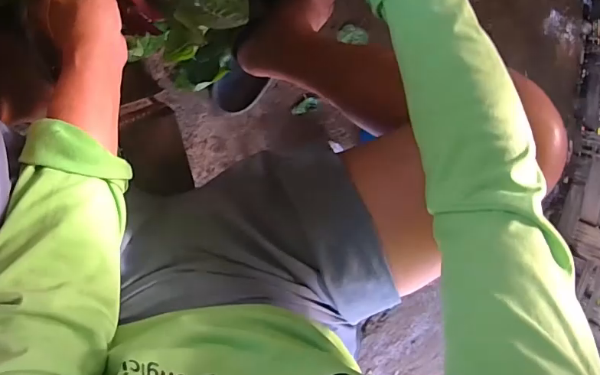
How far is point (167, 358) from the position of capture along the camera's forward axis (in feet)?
0.99

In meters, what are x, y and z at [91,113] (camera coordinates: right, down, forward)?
(-0.161, -0.058, 0.338)

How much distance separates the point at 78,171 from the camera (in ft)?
1.03

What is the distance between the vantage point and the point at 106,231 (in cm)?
33.0

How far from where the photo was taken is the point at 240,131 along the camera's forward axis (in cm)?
77.9

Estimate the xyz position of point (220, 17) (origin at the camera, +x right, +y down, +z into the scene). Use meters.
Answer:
(-0.079, -0.181, 0.475)

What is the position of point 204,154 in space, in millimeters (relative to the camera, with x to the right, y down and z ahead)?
(-157, -54, 762)

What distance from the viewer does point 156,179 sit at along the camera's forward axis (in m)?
0.53

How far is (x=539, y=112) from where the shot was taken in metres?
0.42

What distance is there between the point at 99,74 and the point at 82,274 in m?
0.16

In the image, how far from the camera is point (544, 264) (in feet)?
0.98

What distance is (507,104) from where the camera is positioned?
34.7 cm

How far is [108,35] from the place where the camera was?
0.36 m
